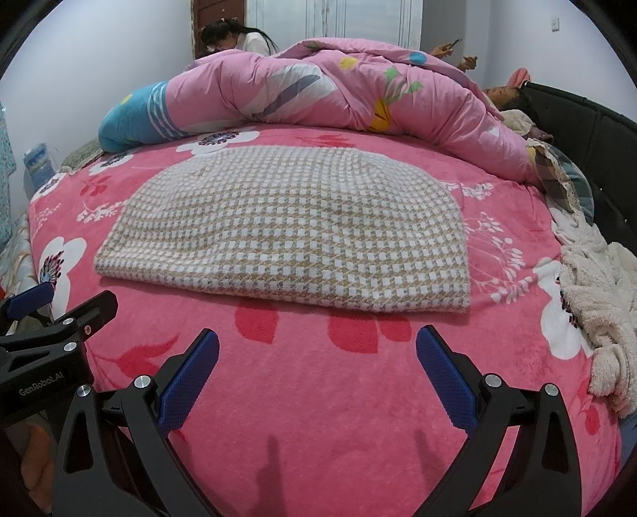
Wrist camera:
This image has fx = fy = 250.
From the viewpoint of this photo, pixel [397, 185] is 0.290 m away.
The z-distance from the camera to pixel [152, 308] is 0.211 m.
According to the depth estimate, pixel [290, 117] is 0.625 m from the camera.
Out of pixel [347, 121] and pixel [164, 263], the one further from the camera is pixel [347, 121].
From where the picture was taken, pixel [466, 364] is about 0.074 m away.
